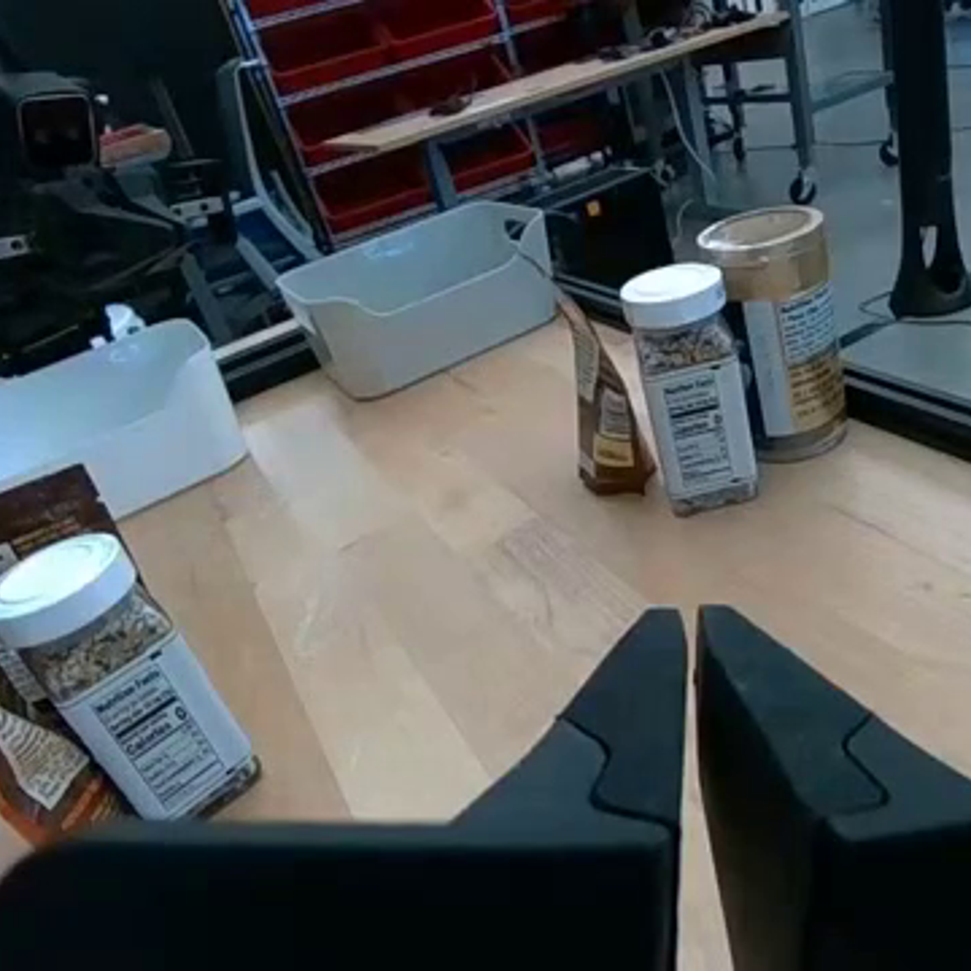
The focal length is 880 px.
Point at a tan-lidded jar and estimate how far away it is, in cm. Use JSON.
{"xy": [767, 244], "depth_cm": 37.7}
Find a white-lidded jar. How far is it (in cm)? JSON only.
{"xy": [71, 616], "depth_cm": 26.9}
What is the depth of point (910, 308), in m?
2.613
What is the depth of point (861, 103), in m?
4.356
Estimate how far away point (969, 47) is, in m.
5.133
